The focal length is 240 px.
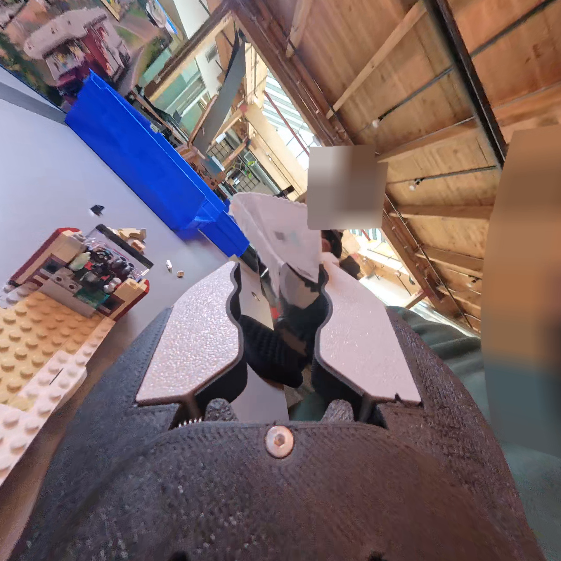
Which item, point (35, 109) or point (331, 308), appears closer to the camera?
point (331, 308)

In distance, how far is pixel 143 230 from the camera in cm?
34.9

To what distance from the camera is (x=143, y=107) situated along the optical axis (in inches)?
107.85

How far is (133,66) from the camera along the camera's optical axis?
1.572 feet

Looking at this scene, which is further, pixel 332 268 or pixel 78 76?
pixel 78 76

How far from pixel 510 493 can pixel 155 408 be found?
0.079m

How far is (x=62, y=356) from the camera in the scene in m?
0.136

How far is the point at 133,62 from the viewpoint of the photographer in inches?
18.70

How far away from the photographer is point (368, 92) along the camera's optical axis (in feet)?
12.065

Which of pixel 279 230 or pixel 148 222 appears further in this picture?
pixel 148 222

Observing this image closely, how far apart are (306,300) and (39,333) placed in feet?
0.628

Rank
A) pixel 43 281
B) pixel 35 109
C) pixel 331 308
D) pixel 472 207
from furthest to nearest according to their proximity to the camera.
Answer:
pixel 472 207, pixel 35 109, pixel 43 281, pixel 331 308

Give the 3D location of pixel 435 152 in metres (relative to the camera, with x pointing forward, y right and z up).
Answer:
(3.435, 2.258, 1.874)

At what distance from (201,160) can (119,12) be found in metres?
0.917

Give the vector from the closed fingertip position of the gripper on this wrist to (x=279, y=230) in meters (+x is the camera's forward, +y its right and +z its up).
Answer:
(0.033, -0.001, 0.029)

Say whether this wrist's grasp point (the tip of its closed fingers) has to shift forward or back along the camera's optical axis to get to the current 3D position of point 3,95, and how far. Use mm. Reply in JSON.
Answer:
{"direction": "forward", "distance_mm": 181}

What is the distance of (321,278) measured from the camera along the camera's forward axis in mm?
122

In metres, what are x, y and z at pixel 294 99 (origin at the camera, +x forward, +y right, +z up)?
(4.575, 0.275, 3.513)

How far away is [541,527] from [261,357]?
29.9cm

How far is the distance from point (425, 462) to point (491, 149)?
325.1 cm

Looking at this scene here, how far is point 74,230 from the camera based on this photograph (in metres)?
0.158

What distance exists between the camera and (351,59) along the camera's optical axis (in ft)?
11.516

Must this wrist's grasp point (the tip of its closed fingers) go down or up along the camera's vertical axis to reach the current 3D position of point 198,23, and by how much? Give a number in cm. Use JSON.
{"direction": "up", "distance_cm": 509.0}

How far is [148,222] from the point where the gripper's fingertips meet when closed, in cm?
37.6

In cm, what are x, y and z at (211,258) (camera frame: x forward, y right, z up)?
(58.0, -17.1, 5.5)

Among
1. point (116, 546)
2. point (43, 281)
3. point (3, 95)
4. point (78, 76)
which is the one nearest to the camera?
point (116, 546)

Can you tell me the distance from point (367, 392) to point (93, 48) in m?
0.683
